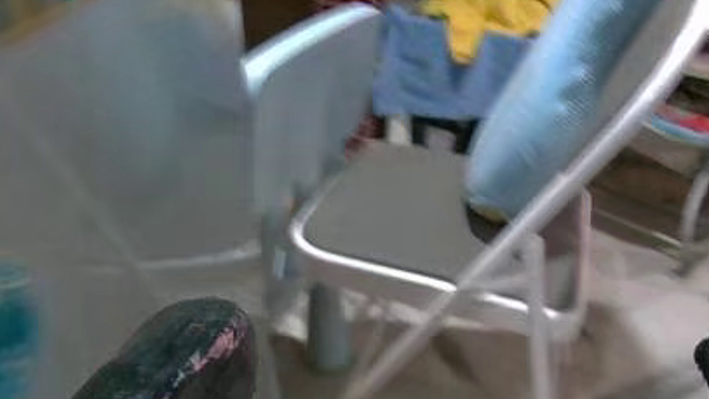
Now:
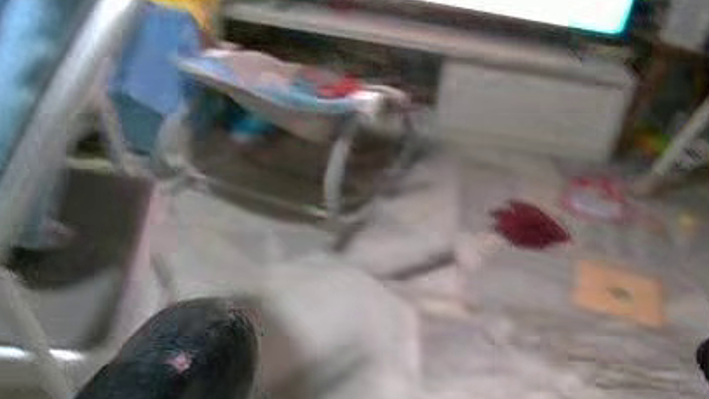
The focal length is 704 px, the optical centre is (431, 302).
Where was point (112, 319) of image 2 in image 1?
[576, 293]
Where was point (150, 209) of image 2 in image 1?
[583, 210]
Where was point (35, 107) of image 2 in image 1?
[560, 115]
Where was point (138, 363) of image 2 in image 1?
on the gripper
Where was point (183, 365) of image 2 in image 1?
on the gripper
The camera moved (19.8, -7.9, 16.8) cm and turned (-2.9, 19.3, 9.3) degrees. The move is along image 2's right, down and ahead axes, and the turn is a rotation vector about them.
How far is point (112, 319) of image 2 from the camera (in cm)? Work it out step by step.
Match in image 1: (576, 293)
Lens distortion: small
Corrected for the turn = (576, 293) rotated by (2.9, -19.3, -9.3) degrees = (331, 254)
Disparity in x = 331 - 112 = 219 px
Pixels from centre = 331 - 431 = -100 px
Depth = (focal length × move right - pixels from centre × move ahead) / disparity = (704 × 19.8 - (-100) × 16.8) / 219 = (13939.2 - (-1680)) / 219 = 15619.2 / 219 = 71.3 cm
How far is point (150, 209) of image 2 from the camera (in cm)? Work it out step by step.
Match in image 1: (583, 210)
Lens distortion: small
Corrected for the turn = (583, 210) rotated by (2.9, -19.3, -9.3) degrees = (325, 171)
Disparity in x = 325 - 150 = 175 px
Pixels from centre = 325 - 431 = -106 px
Depth = (focal length × move right - pixels from centre × move ahead) / disparity = (704 × 19.8 - (-106) × 16.8) / 175 = (13939.2 - (-1780.8)) / 175 = 15720 / 175 = 89.8 cm
